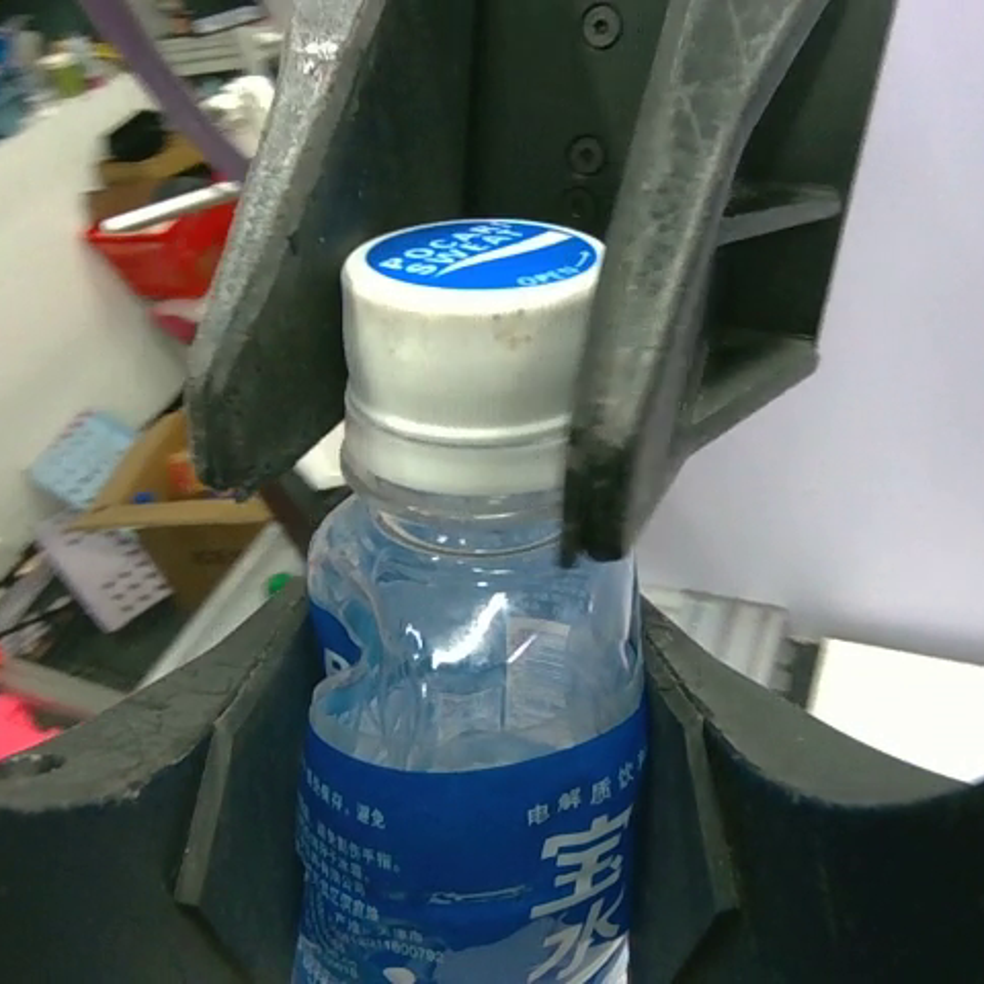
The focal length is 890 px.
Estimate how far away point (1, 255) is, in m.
2.268
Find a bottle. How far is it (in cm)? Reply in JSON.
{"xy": [474, 749], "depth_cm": 9.7}
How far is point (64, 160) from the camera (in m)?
2.402
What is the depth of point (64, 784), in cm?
6.6
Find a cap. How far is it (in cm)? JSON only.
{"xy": [468, 292], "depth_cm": 8.5}
